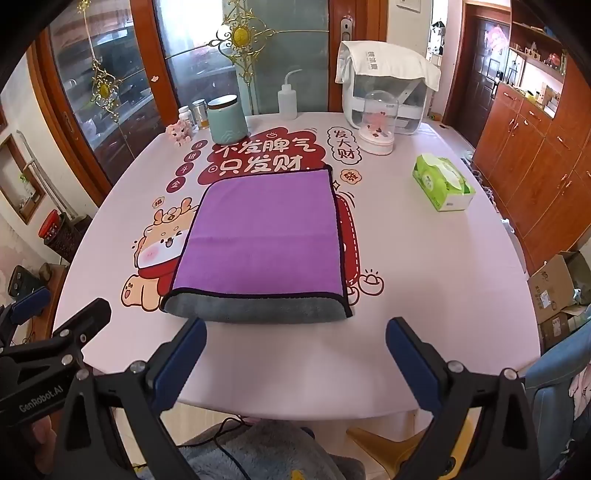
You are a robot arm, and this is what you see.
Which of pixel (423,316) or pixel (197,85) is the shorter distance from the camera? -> pixel (423,316)
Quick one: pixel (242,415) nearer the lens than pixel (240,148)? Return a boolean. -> true
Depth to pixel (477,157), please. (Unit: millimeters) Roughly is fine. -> 1572
